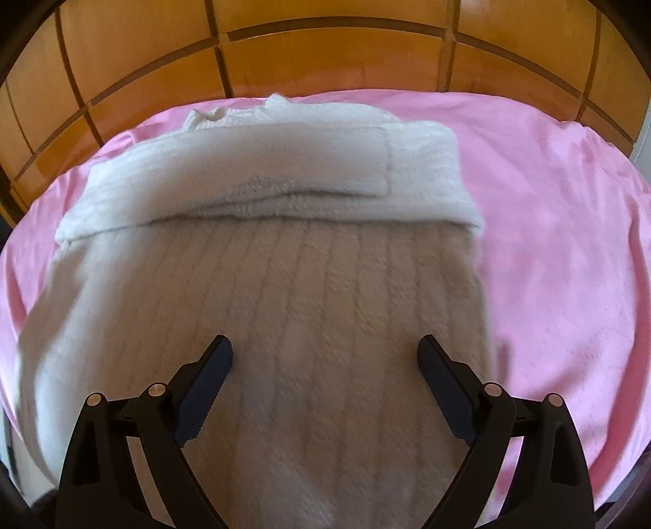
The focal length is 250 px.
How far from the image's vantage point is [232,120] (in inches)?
9.32

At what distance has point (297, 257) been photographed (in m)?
0.14

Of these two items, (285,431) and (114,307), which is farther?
(114,307)

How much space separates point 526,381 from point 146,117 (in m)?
0.68

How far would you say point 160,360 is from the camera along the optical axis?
4.37 inches

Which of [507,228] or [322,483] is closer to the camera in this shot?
[322,483]

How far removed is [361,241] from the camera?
14.9 cm

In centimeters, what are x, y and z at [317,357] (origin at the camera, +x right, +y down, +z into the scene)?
(-0.4, 3.9, 11.3)

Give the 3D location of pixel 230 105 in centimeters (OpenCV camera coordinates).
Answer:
(-15.8, -28.0, 32.8)

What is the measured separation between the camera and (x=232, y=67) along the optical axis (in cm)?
30.0

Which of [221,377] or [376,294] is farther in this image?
[376,294]

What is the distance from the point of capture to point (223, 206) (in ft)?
0.54

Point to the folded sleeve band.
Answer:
(285, 175)

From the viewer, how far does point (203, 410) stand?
0.246 ft

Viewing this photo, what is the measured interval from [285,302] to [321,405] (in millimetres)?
55

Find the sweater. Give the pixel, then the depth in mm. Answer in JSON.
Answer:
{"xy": [305, 305], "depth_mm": 128}

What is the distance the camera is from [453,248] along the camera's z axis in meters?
0.14

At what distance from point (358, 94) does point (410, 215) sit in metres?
0.28

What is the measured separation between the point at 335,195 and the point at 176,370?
14.0 centimetres
